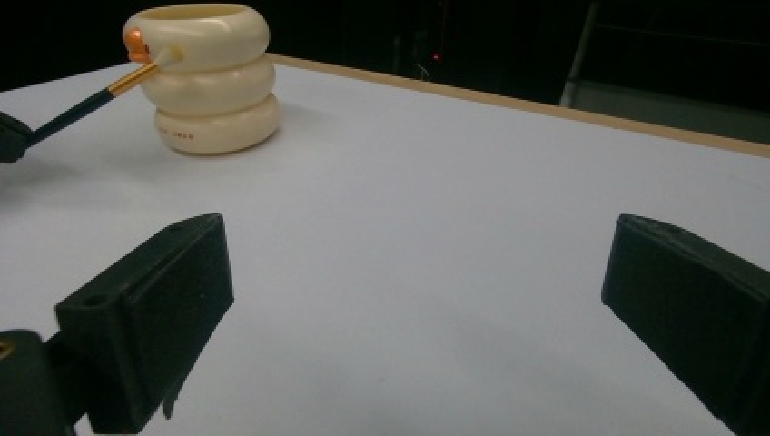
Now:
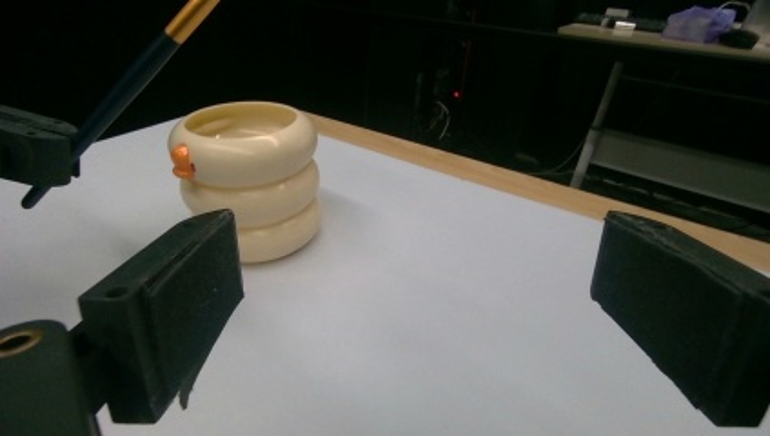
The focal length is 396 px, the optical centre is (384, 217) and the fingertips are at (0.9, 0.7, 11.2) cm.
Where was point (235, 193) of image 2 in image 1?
[189, 77]
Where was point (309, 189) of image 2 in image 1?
[265, 84]
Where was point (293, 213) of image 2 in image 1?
[250, 104]
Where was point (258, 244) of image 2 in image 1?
[216, 134]
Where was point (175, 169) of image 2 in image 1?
[131, 53]
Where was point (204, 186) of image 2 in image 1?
[160, 72]
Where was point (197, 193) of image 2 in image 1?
[154, 81]
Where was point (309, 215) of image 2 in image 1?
[268, 110]
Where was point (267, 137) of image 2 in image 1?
[217, 20]
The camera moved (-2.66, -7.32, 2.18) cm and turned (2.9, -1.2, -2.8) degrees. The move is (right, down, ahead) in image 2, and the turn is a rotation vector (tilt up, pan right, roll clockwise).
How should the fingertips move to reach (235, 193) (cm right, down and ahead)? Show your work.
Match in image 1: (189, 77)
Lens distortion: small
With the camera's turn undone = (189, 77) rotated by (-2.9, 1.2, 2.8) degrees = (209, 92)
Disparity in y = 92 - 193 = -101 px
Pixels from centre = 92 - 217 = -125 px
Depth = (focal length · move down - pixels from centre · move ahead) / disparity = (396 · (-7.32) - (-125) · 2.18) / (-101) = (-2898.72 - (-272.5)) / (-101) = -2626.22 / (-101) = 26.0 cm
Right of the camera = (x - centre x) · depth / focal length = (235 - 384) · 26.0 / 396 = -9.8 cm
Down from the camera = (y - centre y) · depth / focal length = (193 - 217) · 26.0 / 396 = -1.6 cm
Offset = (right, down, depth) - fingertips = (-9.8, -1.6, 26.0) - (0.9, 0.7, 11.2) = (-10.7, -2.3, 14.8) cm
Is that point where the fingertips would close? no
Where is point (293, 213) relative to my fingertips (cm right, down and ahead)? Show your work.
Match in image 1: (250, 104)
Lens distortion: small
With the camera's turn undone = (250, 104) rotated by (-2.9, 1.2, 2.8) degrees = (266, 120)
Disparity in y = 120 - 213 = -93 px
Pixels from centre = 120 - 217 = -97 px
Depth = (focal length · move down - pixels from centre · move ahead) / disparity = (396 · (-7.32) - (-97) · 2.18) / (-93) = (-2898.72 - (-211.46)) / (-93) = -2687.26 / (-93) = 28.9 cm
Right of the camera = (x - centre x) · depth / focal length = (293 - 384) · 28.9 / 396 = -6.6 cm
Down from the camera = (y - centre y) · depth / focal length = (213 - 217) · 28.9 / 396 = -0.3 cm
Offset = (right, down, depth) - fingertips = (-6.6, -0.3, 28.9) - (0.9, 0.7, 11.2) = (-7.5, -1.0, 17.7) cm
Is that point where the fingertips would close? no
